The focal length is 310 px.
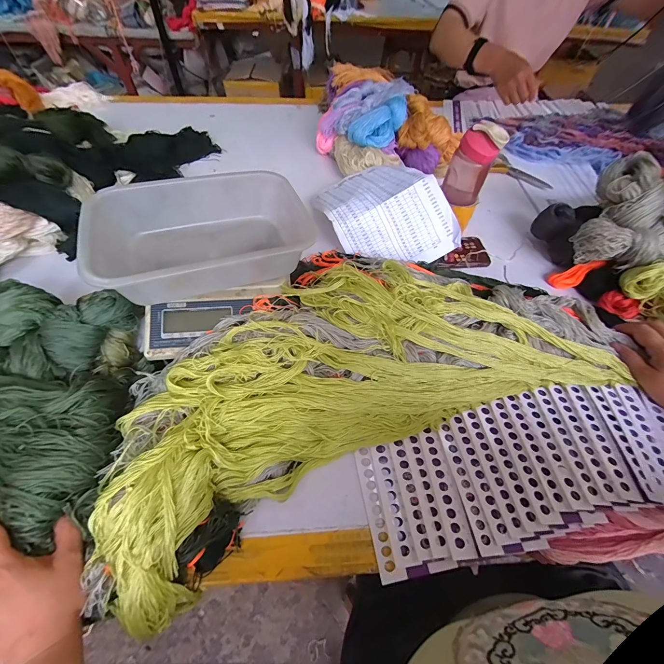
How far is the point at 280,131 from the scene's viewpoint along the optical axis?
880 millimetres

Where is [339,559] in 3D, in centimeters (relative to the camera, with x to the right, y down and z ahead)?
(0.9, 24.8, 33.8)

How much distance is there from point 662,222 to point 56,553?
926mm

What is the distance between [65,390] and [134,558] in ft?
0.651

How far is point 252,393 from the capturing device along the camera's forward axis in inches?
15.12

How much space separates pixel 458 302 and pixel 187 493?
0.403 m

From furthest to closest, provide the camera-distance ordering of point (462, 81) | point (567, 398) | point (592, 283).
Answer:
point (462, 81), point (592, 283), point (567, 398)

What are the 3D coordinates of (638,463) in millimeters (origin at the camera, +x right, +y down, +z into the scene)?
(354, 151, 356)

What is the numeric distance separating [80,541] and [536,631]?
41.7 centimetres

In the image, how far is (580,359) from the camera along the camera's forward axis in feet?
1.387

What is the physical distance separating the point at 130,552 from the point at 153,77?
9.365 feet

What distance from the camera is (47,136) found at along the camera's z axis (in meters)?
0.597

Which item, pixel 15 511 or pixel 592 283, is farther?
pixel 592 283

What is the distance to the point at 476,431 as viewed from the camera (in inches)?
15.48

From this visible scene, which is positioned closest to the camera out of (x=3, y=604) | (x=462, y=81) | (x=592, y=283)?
(x=3, y=604)

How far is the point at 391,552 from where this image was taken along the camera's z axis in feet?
1.114

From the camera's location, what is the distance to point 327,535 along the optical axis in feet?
1.145

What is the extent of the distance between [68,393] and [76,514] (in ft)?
0.419

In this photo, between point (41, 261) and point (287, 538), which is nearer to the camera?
point (287, 538)

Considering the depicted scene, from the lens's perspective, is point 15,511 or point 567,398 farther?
point 567,398

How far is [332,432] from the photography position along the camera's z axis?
386 mm

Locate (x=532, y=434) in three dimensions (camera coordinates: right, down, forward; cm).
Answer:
(24.8, 12.7, 38.3)

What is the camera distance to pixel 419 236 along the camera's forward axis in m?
0.588
